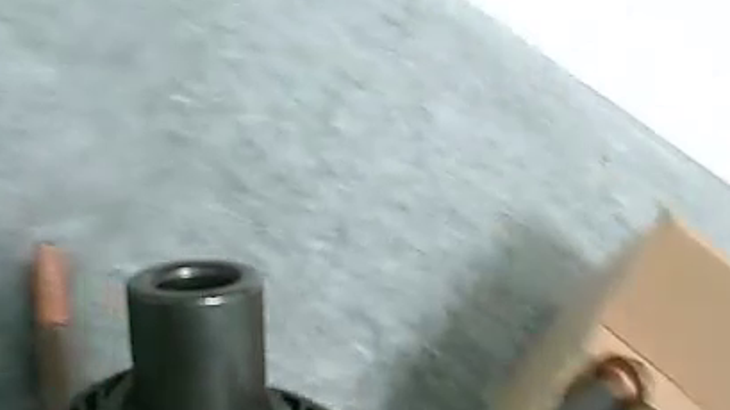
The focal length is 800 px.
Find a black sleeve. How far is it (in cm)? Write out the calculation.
Position in the image: (195, 336)
Endpoints: (134, 406), (269, 394)
Size in pixels = √((269 - 134)² + (406 - 394)²) = 136 px
True size ≈ 2.0 cm
Distance = focal length · true size / size in pixels = 800 · 2.0 / 136 = 11.8 cm
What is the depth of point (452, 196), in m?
0.319
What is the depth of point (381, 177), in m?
0.308
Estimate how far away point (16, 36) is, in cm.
27.7
